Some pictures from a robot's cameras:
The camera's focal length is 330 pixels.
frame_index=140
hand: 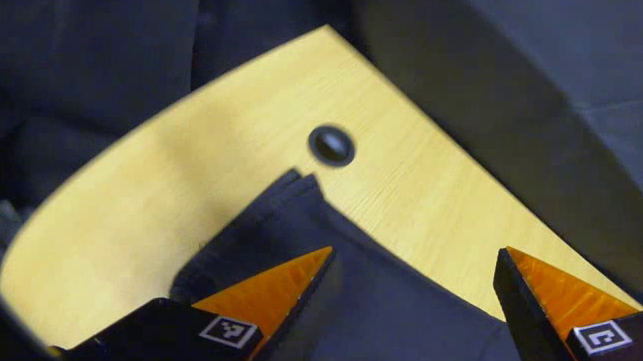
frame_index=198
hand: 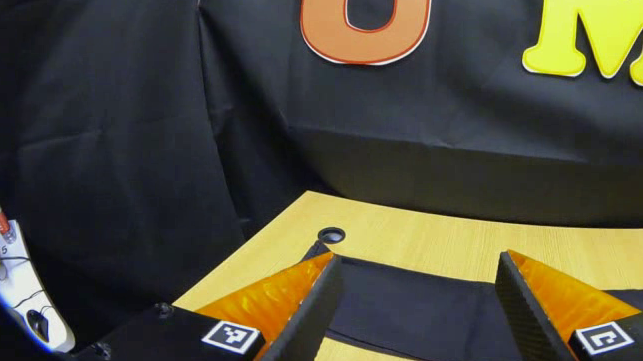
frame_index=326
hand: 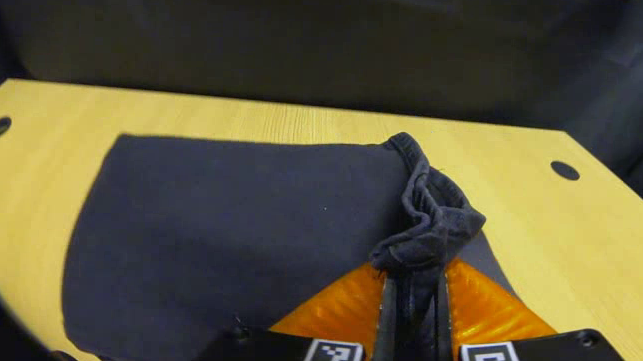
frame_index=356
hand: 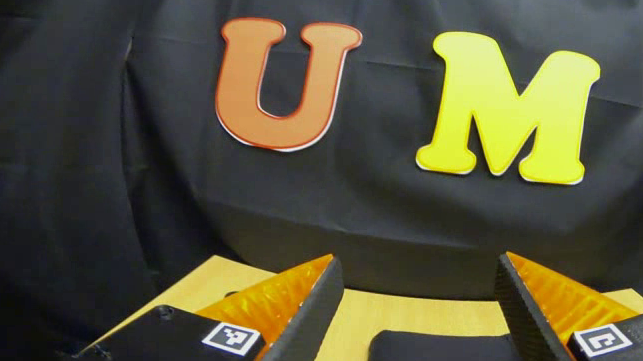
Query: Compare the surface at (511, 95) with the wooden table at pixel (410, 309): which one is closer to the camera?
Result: The surface at (511, 95).
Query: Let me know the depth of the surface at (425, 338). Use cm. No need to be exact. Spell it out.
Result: Forty-nine centimetres.
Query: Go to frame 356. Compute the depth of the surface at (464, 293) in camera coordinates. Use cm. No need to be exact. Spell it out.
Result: Fifty-nine centimetres.
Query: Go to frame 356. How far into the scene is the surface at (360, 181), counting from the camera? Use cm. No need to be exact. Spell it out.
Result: Fifty-eight centimetres.
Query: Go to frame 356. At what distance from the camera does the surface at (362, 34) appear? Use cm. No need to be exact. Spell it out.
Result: Fifty-four centimetres.
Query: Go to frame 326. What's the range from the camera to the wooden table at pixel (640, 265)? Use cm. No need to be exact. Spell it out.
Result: Twenty-one centimetres.
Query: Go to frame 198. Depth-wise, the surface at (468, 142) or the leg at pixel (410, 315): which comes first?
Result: The leg at pixel (410, 315).
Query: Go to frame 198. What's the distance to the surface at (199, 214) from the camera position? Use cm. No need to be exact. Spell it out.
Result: Eighty-two centimetres.
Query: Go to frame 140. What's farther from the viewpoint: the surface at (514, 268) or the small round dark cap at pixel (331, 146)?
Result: The small round dark cap at pixel (331, 146).
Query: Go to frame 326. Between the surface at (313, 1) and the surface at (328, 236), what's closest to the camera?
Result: The surface at (328, 236).
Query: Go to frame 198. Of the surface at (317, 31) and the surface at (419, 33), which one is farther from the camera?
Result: The surface at (317, 31).
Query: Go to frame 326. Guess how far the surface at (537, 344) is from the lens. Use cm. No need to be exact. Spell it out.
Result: Six centimetres.
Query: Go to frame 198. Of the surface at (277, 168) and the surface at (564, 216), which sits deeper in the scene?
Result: The surface at (277, 168).
